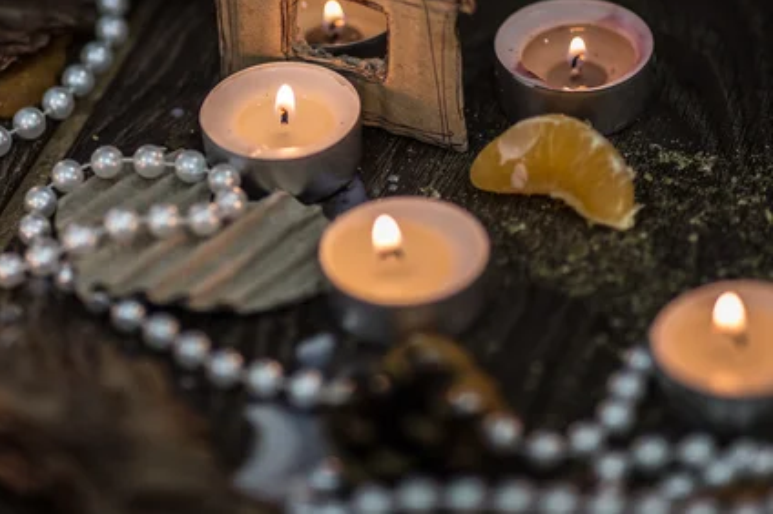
The distance between the lens and the orange tangerine slice at pixel (560, 168) is 61.4 centimetres.
Measured across, the pine cone at pixel (416, 412) comes to 3.5 centimetres.
Measured from the camera, the strand of beads at pixel (112, 230) is 60.6 centimetres away.
The actual length of the orange tangerine slice at pixel (560, 168) is close to 3.6 centimetres.
The estimated width of the lit tea light candle at pixel (405, 267) is 3.7 centimetres.
